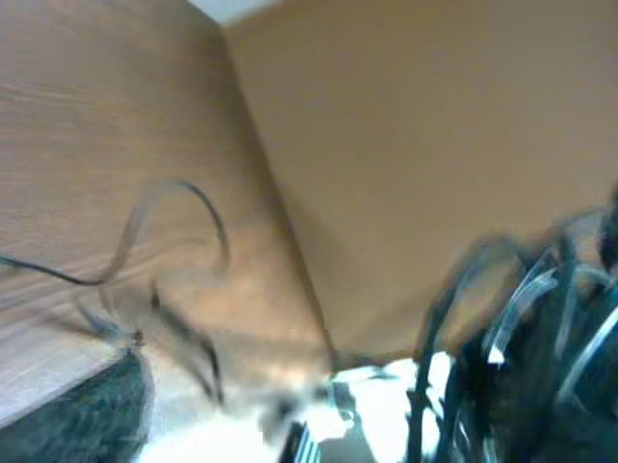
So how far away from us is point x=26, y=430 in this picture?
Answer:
6.3 centimeters.
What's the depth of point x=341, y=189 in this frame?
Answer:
90.0 centimeters.
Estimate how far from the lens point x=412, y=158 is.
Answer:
85.6 centimeters.
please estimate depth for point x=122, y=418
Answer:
8.5 centimeters.
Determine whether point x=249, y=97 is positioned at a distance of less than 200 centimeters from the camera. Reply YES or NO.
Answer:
YES.
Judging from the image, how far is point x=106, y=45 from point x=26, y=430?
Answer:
51.5 centimeters.
